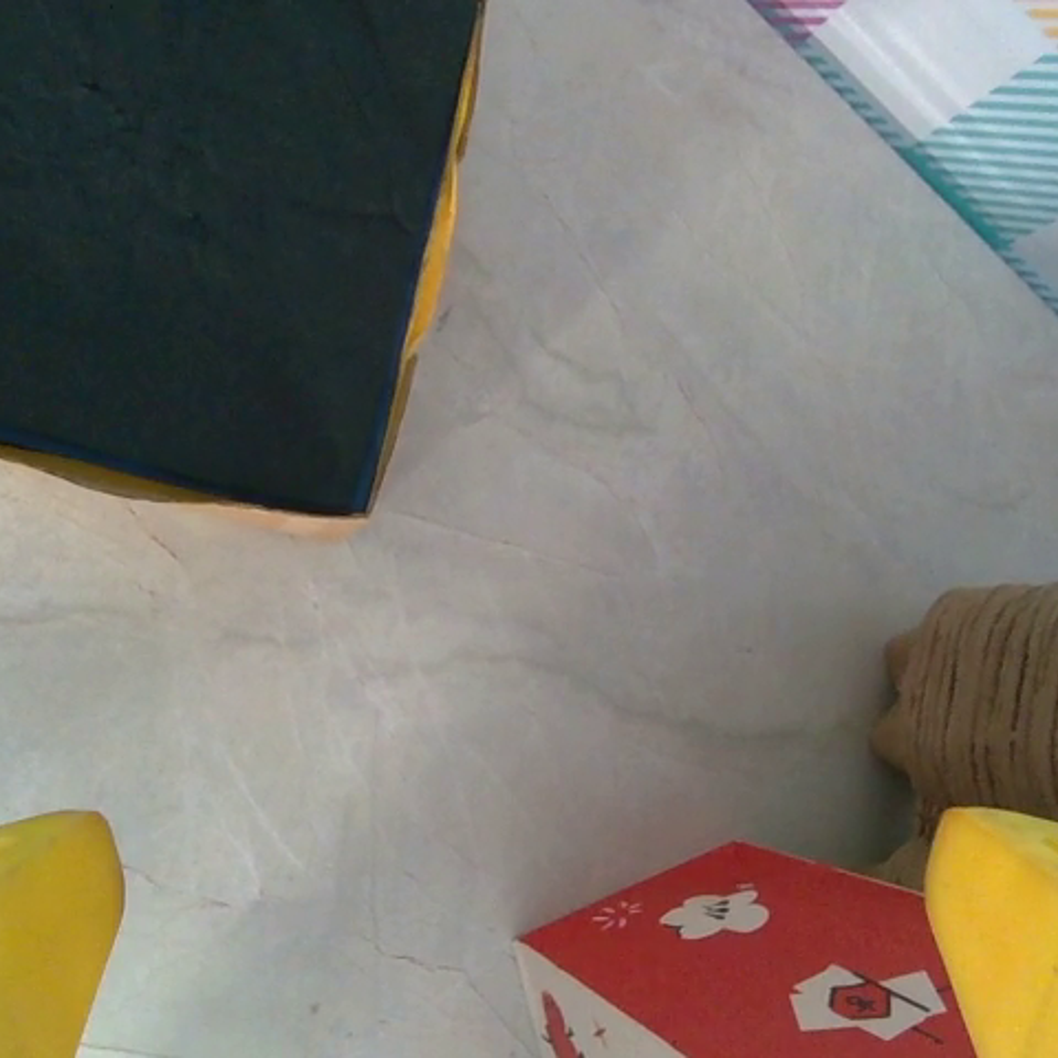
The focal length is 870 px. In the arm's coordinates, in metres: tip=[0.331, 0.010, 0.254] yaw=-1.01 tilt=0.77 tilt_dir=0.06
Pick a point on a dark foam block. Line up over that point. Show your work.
Dark foam block: at (135, 221)
Spot straight below the gripper: (235, 755)
Gap right in the picture ≈ -0.047 m
Gap up in the picture ≈ 0.168 m
Picture right, in the arm's axes = (cos(yaw), sin(yaw)) = (cos(-1.01), sin(-1.01)) = (0.532, -0.847)
Picture up, in the arm's axes = (-sin(yaw), cos(yaw)) = (0.847, 0.532)
Move = gap right × picture right + gap up × picture up = -0.047 × (0.532, -0.847) + 0.168 × (0.847, 0.532) = (0.117, 0.129) m
Goal = tip + move = (0.331, 0.010) + (0.117, 0.129) = (0.448, 0.139) m
Distance to move = √(0.117² + 0.129²) = 0.174 m
Already lined up (within 0.02 m)? 0.174 ≥ 0.02, so no
